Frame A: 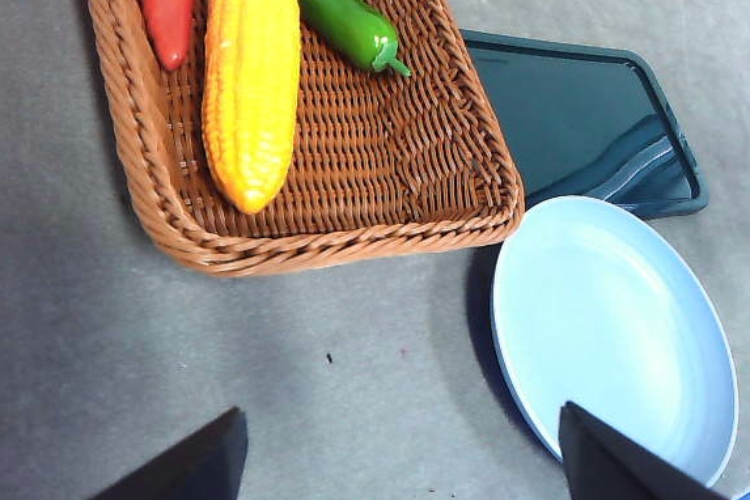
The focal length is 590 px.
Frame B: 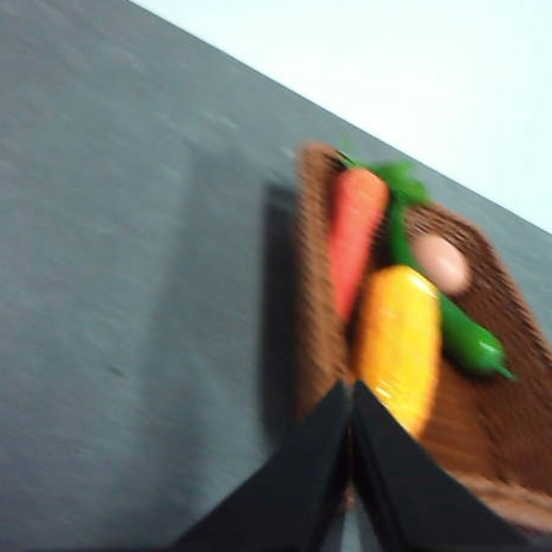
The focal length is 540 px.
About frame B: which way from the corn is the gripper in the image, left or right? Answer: Left.
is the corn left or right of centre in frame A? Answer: Left.
